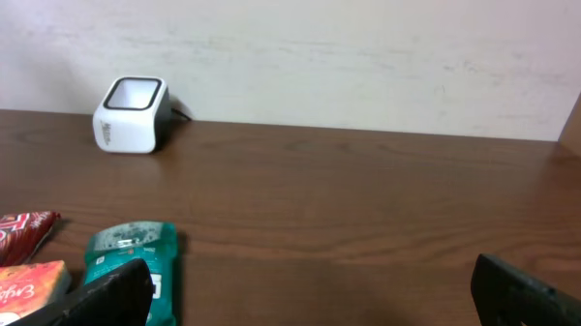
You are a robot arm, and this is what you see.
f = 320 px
With the gripper as reference, the bottle at column 161, row 311 sits to the left.
The planar move that aligns the end effector with the orange box at column 28, row 289 is 21 cm to the left and 11 cm down.
Moving straight along its axis, the tool tip reaches the level of the bottle at column 161, row 311 after 10 cm.
For the arm to point straight at the bottle at column 161, row 311, its up/down shift in the gripper's own frame is 12 cm down.
Along where the gripper points, the separation between its tips and the orange box at column 28, row 289 is 10 cm.
